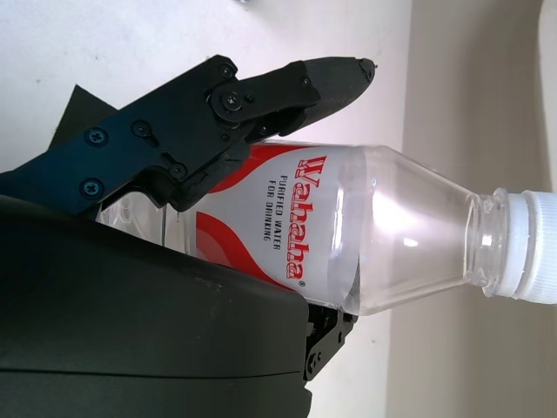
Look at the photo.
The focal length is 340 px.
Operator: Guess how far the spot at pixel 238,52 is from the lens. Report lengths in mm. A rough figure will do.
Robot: approx. 269 millimeters
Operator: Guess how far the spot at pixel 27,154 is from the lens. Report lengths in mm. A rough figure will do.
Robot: approx. 150 millimeters
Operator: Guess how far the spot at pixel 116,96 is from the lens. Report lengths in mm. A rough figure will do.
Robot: approx. 184 millimeters
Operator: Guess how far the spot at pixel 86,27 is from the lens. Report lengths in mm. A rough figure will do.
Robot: approx. 169 millimeters
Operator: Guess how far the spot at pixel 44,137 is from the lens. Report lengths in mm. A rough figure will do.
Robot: approx. 155 millimeters
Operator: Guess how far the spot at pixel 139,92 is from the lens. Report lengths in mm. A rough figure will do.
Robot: approx. 196 millimeters
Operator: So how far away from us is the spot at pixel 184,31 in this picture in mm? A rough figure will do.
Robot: approx. 223 millimeters
